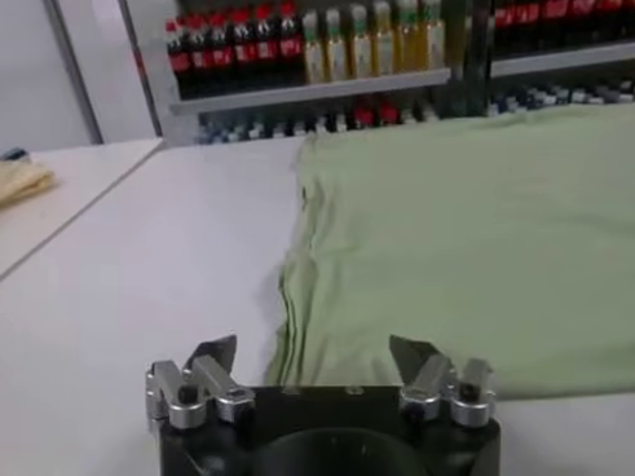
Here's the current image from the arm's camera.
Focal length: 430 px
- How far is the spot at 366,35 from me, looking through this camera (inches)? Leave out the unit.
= 50.8
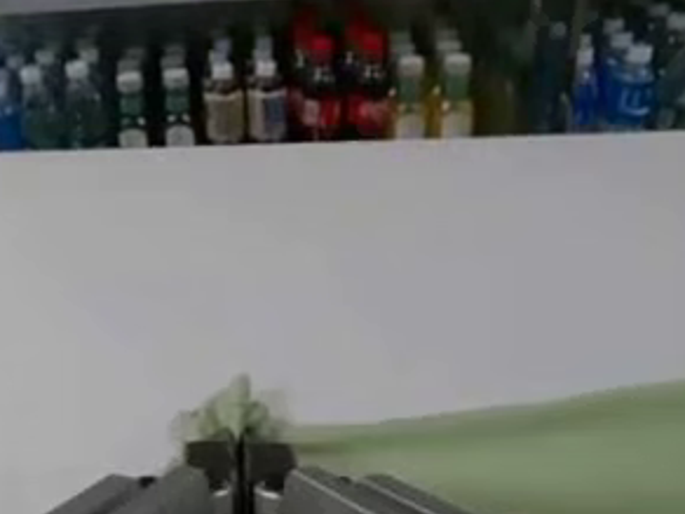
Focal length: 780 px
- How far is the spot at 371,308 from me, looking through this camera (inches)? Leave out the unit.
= 11.3
